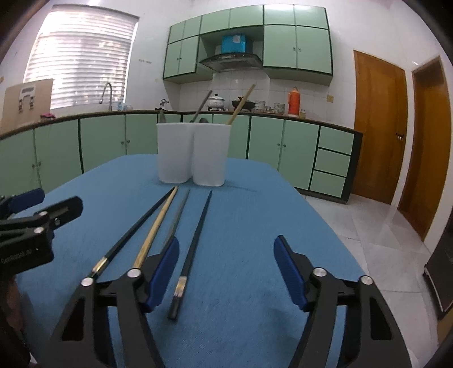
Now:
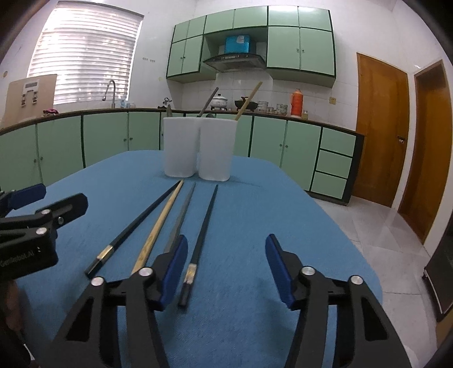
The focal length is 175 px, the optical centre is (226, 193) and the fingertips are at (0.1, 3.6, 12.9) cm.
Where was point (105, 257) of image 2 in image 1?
[100, 269]
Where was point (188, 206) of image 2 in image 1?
[181, 214]
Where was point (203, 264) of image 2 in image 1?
[194, 275]
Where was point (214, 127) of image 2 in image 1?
[207, 132]
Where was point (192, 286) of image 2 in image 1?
[183, 299]
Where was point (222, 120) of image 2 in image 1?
[215, 125]
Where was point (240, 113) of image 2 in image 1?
[235, 115]
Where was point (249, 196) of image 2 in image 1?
[243, 202]
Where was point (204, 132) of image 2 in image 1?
[197, 137]
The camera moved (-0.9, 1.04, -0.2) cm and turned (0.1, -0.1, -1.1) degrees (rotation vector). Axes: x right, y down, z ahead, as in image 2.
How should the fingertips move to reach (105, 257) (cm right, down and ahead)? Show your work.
Same point in image 1: (100, 269)
Lens distortion: too large to triangulate
Depth by eye ≈ 11.9 cm
Right of the camera ≈ -10.7 cm
Down from the camera ≈ 5.6 cm
From the fingertips = (right, down, depth) - fingertips = (-10.7, 5.6, 11.9) - (0.1, 3.6, 12.9) = (-10.8, 2.0, -1.0) cm
Between the fingers? no
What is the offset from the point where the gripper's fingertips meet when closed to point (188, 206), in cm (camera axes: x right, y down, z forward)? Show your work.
Same point in image 1: (181, 214)
Lens distortion: small
Without the rotation = (181, 214) rotated by (-0.1, 0.1, 1.1) degrees = (181, 213)
Parallax in x = 181 - 188 = -7 px, too small to triangulate
Depth by eye ≈ 23.1 cm
Right of the camera ≈ -5.2 cm
Down from the camera ≈ 1.8 cm
From the fingertips = (right, down, depth) - fingertips = (-5.2, 1.8, 23.1) - (0.1, 3.6, 12.9) = (-5.3, -1.8, 10.2) cm
Between the fingers? no
